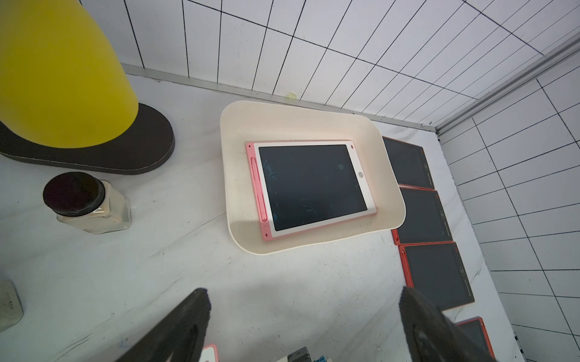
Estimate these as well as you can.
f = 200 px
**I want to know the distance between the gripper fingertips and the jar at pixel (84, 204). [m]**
About 0.251 m straight-line.

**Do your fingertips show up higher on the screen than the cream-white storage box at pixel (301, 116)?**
No.

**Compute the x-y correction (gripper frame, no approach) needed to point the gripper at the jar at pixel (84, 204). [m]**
It's 0.221 m left and 0.026 m down in the gripper's frame.

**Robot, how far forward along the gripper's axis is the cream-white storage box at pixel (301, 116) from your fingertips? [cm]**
It's 38.3 cm.

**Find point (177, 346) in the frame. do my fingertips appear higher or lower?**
In the frame, the fingertips appear higher than point (177, 346).

